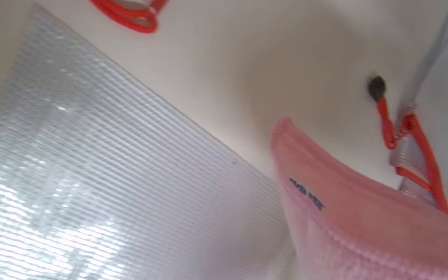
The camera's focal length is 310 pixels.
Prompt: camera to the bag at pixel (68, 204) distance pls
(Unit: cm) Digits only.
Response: 13.9

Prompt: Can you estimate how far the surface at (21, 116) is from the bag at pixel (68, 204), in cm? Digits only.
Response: 4.6

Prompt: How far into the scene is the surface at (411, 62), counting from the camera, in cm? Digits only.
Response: 31.9

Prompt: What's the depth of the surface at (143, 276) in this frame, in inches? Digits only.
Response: 7.1

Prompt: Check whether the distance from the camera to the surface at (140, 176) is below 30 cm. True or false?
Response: true

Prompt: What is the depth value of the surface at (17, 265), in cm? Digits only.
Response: 12.9

